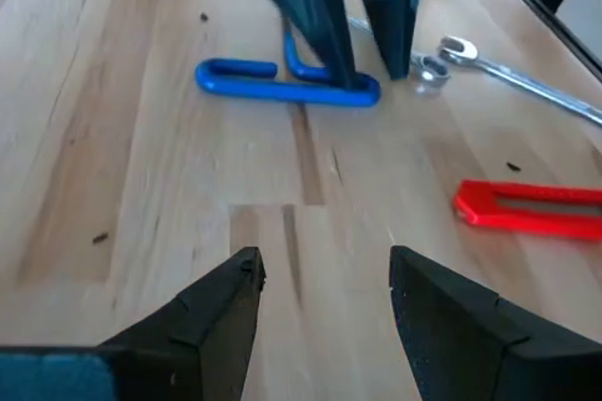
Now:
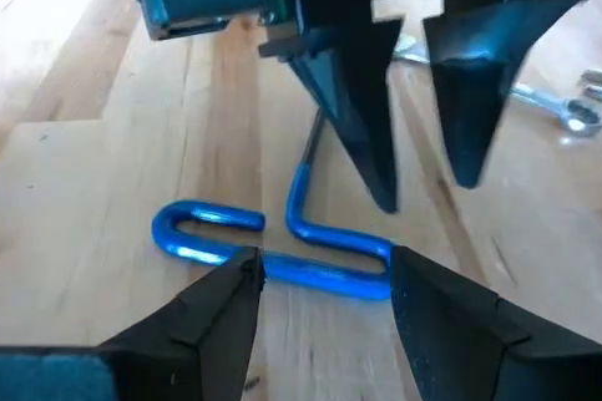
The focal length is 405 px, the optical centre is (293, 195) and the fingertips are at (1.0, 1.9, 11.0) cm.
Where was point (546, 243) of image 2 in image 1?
[376, 157]
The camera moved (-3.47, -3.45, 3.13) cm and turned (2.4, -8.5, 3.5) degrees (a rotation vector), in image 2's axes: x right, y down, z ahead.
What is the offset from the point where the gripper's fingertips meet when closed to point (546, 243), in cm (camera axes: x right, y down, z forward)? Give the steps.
Same point in image 1: (376, 157)
Lens distortion: small
Corrected for the turn = (376, 157) rotated by (-2.4, 8.5, -3.5) degrees = (439, 166)
Shift in x = 439 − 546 = -107 px
Pixels from centre = 439 − 293 = 146 px
Depth = (focal length × move right − pixels from centre × move ahead) ÷ shift = (405 × (-3.47) − 146 × 3.13) ÷ (-107) = (-1405.35 − 456.98) ÷ (-107) = -1862.33 ÷ (-107) = 17.4 cm
Right of the camera ≈ 11.0 cm
Down from the camera ≈ 2.1 cm
From the fingertips = (right, down, depth) − fingertips = (11.0, 2.1, 17.4) − (1.0, 1.9, 11.0) = (10.0, 0.2, 6.4) cm
Between the fingers? no
